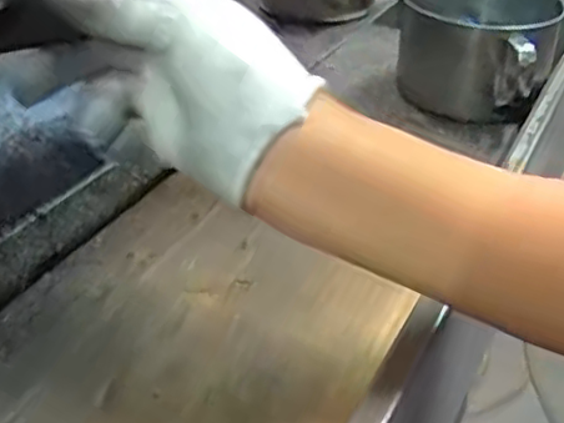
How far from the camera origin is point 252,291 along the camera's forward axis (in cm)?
40.8

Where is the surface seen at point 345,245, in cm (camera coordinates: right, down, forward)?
(2.7, 1.4, 31.7)

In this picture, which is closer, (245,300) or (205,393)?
(205,393)

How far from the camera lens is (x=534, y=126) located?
1.781 feet

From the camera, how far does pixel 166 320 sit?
1.286 ft

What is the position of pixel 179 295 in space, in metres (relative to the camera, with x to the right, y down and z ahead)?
(-0.053, 0.044, 0.407)

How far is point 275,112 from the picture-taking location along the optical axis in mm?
290

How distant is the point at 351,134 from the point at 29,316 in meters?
0.204

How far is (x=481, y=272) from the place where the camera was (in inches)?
12.49

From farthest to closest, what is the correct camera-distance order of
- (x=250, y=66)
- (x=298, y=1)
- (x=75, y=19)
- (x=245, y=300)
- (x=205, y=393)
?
(x=298, y=1), (x=245, y=300), (x=205, y=393), (x=75, y=19), (x=250, y=66)

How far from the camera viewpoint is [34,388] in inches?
14.12

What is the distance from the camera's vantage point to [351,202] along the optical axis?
0.301 m

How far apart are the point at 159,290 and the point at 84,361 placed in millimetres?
56

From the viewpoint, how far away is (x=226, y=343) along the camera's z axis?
1.253ft

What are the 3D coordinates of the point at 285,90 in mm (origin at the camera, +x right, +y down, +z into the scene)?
(2, -46, 293)

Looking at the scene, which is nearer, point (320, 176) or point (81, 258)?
point (320, 176)

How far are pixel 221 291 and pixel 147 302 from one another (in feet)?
0.124

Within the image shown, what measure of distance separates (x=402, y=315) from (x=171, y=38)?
0.169m

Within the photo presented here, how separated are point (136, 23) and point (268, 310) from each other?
0.164 m

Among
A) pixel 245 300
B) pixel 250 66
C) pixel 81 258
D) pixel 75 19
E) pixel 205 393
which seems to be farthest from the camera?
pixel 81 258

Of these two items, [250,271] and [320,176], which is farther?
[250,271]

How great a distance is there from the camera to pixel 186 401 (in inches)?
13.99

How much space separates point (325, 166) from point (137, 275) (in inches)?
6.46
